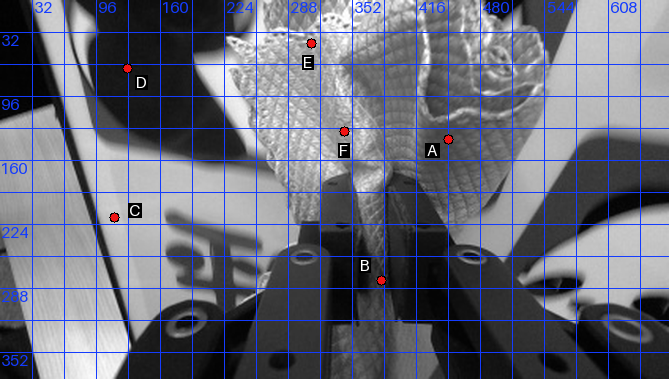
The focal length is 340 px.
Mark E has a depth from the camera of 9.0 centimeters.
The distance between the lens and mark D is 10.6 centimeters.
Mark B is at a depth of 8.9 centimeters.
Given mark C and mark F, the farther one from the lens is mark C.
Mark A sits 8.3 centimeters from the camera.
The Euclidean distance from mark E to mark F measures 2.5 centimeters.
